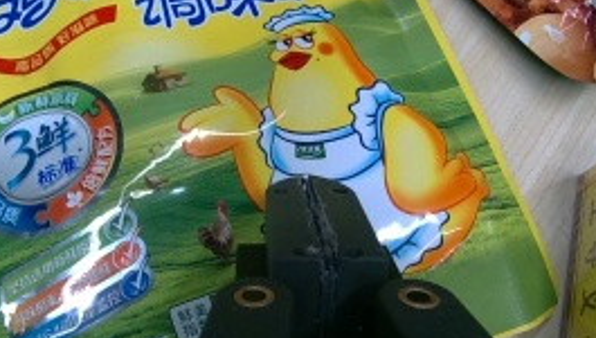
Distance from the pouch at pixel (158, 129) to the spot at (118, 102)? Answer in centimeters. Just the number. 1.4
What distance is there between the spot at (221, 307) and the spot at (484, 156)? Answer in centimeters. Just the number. 9.2
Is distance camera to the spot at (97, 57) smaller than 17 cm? yes
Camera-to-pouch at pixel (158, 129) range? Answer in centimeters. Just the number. 11.7
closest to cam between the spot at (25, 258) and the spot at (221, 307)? spot at (221, 307)
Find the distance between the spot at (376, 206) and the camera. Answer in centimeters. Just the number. 11.7
